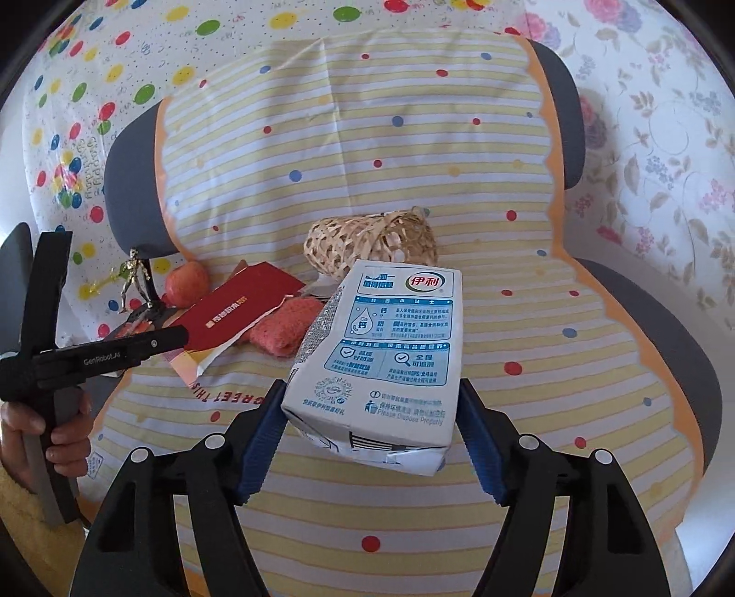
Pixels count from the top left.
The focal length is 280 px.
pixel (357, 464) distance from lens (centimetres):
14.8
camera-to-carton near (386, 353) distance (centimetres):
11.4
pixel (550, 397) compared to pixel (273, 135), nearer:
pixel (550, 397)
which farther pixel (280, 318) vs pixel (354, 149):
pixel (354, 149)
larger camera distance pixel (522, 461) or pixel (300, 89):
pixel (300, 89)
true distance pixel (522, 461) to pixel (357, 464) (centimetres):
10.8
